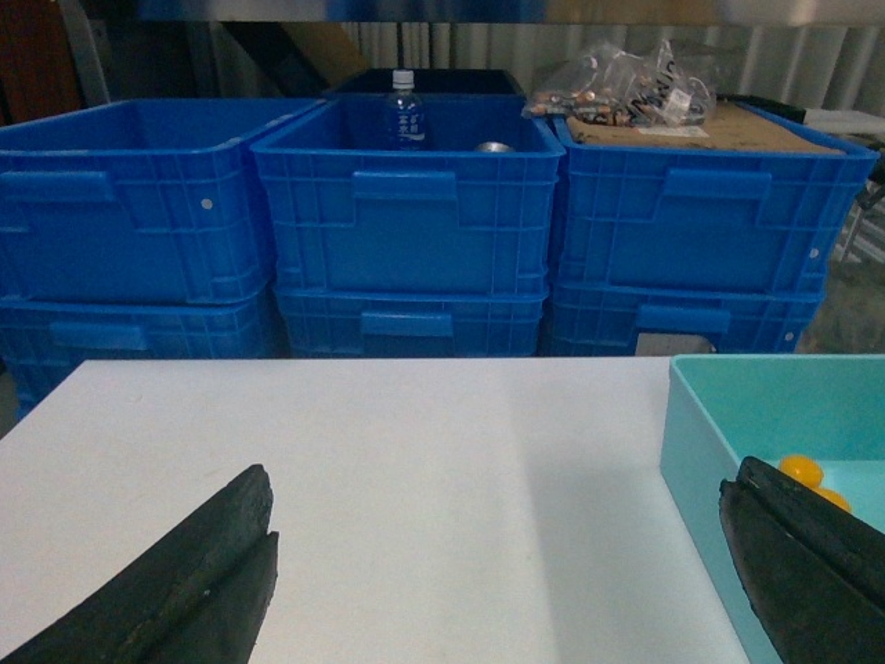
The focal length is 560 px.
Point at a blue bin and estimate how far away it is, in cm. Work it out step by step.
Position in the image: (329, 324)
Opposite edges: (286, 323), (536, 328)
Size in the image = √((536 − 286)² + (328 − 323)²) = 250 px
Actual size ≈ 29.3 cm
Depth = focal length × actual size ÷ size in the image = 560 × 29.3 ÷ 250 = 65.6 cm
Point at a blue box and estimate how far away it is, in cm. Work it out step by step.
Position in the image: (444, 220)
Opposite edges: (268, 194), (550, 196)
Size in the image = √((550 − 268)² + (196 − 194)²) = 282 px
Actual size ≈ 29.1 cm
Depth = focal length × actual size ÷ size in the image = 560 × 29.1 ÷ 282 = 57.8 cm
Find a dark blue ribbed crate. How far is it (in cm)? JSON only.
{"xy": [588, 321], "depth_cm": 68.2}
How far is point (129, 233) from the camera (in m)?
0.56
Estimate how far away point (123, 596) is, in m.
0.07
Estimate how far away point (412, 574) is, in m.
0.37
